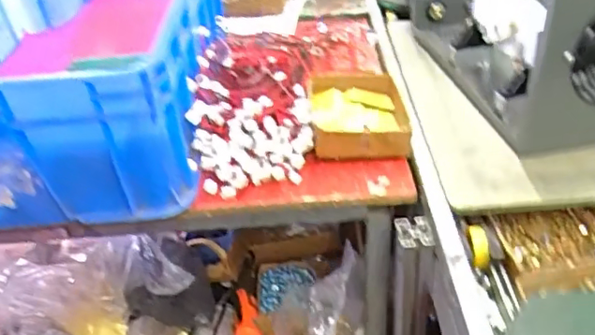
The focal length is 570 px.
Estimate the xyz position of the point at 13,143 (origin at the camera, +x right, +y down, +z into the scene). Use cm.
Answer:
(-30.1, -2.4, 63.9)

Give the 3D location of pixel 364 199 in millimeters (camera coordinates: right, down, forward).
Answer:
(86, 42, 717)

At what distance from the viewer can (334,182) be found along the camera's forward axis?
759 millimetres

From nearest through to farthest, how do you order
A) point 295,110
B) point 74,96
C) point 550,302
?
point 550,302
point 74,96
point 295,110

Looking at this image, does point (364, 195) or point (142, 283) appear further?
point (142, 283)

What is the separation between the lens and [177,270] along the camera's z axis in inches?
33.83

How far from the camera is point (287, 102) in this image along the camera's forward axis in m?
0.820

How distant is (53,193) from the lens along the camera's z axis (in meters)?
0.684

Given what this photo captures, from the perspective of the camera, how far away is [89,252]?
117.2cm

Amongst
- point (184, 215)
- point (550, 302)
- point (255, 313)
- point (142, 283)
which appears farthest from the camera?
point (255, 313)

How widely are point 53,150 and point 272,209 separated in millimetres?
254

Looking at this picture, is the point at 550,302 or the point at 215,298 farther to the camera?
the point at 215,298

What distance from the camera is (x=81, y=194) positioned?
68.5 cm

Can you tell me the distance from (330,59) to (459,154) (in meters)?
0.372

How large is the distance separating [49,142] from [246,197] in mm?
230

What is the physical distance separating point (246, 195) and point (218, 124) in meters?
0.109

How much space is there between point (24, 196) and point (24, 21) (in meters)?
0.595

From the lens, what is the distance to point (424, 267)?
0.666 m

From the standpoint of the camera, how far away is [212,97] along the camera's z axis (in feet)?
2.666

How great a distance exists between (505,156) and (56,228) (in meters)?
0.576

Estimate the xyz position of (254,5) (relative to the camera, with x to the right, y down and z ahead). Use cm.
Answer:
(-8.7, -34.0, 122.6)

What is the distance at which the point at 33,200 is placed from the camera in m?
0.694

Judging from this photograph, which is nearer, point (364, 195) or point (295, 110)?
point (364, 195)
